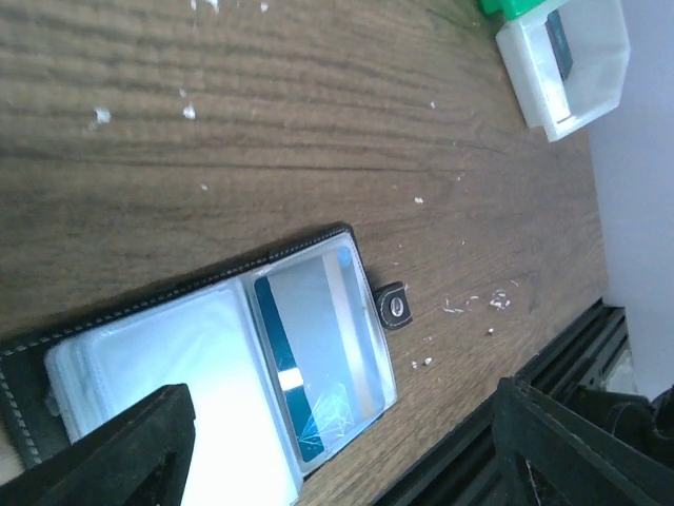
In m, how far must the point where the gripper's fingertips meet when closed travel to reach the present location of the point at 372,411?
0.121

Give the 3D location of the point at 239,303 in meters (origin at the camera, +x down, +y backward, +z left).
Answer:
(0.018, -0.163, 0.040)

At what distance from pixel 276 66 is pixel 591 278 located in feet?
1.712

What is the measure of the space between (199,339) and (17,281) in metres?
0.058

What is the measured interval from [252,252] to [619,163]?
662 mm

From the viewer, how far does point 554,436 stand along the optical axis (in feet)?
0.224

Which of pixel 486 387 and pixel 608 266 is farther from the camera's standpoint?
pixel 608 266

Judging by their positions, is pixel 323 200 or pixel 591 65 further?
pixel 591 65

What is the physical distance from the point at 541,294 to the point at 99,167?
40.4 centimetres

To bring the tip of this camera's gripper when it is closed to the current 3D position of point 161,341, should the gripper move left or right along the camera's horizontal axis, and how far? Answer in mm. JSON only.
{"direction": "left", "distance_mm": 62}

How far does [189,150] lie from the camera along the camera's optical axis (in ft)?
0.535

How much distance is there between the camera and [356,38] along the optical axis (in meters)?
0.245

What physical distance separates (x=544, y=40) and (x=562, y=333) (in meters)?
0.304

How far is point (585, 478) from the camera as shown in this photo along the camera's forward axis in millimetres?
60

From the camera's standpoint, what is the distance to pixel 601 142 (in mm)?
639

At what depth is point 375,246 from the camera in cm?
23.9

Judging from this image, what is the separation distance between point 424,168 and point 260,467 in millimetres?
208

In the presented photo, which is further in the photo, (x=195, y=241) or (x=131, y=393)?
(x=195, y=241)

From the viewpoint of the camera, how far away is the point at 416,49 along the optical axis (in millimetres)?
291

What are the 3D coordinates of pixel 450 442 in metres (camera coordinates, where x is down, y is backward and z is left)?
(0.126, -0.278, -0.074)

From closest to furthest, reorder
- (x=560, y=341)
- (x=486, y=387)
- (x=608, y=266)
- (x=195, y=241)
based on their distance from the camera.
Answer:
(x=195, y=241) → (x=486, y=387) → (x=560, y=341) → (x=608, y=266)

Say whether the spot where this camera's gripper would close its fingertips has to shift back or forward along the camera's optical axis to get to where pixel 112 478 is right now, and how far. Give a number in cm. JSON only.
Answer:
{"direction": "back", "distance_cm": 3.1}

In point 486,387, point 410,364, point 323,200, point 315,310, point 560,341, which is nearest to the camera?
point 315,310

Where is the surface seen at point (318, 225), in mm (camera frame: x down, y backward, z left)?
(-16, -209, 11)

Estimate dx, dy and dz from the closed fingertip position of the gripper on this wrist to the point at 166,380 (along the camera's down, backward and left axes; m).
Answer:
(0.007, -0.045, 0.060)

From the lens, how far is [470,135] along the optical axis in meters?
0.338

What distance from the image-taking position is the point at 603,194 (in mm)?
646
